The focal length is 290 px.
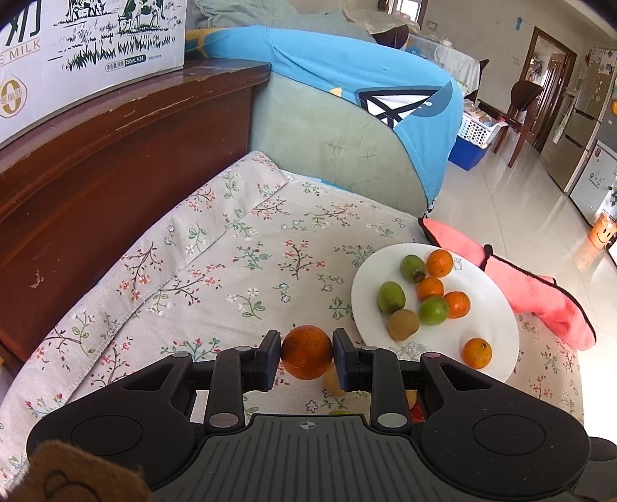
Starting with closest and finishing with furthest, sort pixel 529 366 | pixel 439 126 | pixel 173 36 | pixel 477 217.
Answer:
pixel 173 36
pixel 529 366
pixel 439 126
pixel 477 217

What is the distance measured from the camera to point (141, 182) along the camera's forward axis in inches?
9.48

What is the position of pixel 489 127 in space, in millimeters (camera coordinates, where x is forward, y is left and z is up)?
(1263, -1031, 797)

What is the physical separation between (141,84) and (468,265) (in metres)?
0.43

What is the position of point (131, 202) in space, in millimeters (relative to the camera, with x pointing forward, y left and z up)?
(237, 173, 63)

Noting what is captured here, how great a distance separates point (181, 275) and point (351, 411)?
210mm

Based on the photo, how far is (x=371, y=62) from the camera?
31.2cm

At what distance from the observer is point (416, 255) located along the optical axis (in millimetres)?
337

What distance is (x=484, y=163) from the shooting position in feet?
5.76

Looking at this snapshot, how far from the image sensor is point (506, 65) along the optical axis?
8.970 ft

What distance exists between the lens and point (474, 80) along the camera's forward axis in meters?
1.70

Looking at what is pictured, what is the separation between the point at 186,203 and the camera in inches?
11.80

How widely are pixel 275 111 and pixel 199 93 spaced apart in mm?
182

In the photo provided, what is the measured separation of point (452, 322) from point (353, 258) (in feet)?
0.45

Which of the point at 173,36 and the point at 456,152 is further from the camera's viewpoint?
the point at 456,152

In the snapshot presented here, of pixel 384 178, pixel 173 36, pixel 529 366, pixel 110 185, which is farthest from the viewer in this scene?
pixel 384 178

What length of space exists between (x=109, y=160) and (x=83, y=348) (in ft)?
0.53

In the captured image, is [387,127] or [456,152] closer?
[387,127]

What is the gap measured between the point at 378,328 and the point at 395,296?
0.115 ft

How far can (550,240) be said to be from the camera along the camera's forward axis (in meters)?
1.19

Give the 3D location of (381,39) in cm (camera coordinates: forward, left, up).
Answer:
(139.9, -47.0, 148.3)

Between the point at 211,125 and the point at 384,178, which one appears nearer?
the point at 211,125

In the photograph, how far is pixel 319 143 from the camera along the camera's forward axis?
0.42 m
